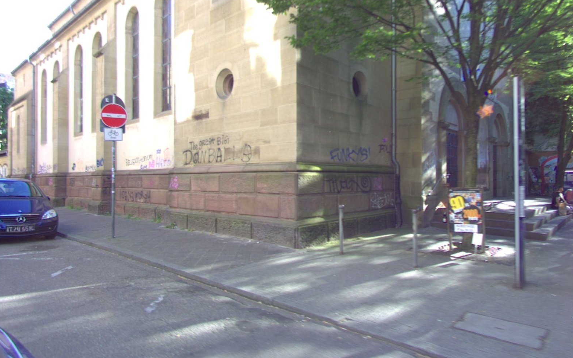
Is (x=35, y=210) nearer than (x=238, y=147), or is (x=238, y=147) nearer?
(x=238, y=147)

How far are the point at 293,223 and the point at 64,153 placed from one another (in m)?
16.6

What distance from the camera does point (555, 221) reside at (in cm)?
1055

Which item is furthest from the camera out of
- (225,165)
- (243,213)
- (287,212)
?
(225,165)

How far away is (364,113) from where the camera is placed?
948 centimetres

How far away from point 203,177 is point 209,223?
49.0 inches

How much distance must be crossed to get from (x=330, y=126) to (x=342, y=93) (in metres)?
0.98

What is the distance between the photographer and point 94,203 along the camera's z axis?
1514cm

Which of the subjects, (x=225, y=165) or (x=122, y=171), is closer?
(x=225, y=165)

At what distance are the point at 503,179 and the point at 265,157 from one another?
14073 mm

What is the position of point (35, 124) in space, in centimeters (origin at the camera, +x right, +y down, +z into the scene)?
(-1571, -335, 2350)

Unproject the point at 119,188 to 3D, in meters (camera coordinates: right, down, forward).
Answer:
(-6.58, 0.36, 14.66)

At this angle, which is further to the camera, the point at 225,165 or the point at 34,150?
the point at 34,150

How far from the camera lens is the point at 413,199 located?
10.2m

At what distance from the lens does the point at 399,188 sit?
10.5 meters

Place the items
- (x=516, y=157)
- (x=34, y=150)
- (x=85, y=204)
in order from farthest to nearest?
(x=34, y=150), (x=85, y=204), (x=516, y=157)

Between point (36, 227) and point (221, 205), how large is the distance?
15.1 feet

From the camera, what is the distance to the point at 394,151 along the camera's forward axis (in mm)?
10528

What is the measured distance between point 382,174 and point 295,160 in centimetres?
342

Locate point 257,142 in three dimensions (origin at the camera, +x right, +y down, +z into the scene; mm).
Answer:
(-656, -834, 8459)

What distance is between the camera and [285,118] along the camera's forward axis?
25.7 ft

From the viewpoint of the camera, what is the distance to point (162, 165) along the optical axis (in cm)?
1255

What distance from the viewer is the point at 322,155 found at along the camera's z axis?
8219 mm
